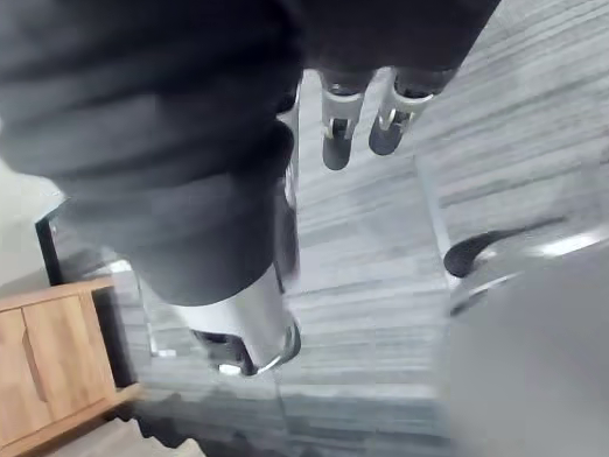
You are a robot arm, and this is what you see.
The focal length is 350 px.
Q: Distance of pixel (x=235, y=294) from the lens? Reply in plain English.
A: The depth is 8.9 centimeters.
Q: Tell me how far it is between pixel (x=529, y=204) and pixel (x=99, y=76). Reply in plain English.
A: My estimate is 60.6 centimeters.
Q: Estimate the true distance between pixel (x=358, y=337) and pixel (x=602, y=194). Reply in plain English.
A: Around 44.4 centimeters, point to point.
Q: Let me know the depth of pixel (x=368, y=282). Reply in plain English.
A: It's about 67.2 centimeters away.
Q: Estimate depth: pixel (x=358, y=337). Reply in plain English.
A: Maybe 69.9 centimeters.
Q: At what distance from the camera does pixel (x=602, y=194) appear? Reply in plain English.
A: Pixel (x=602, y=194) sits about 49.9 centimeters away.
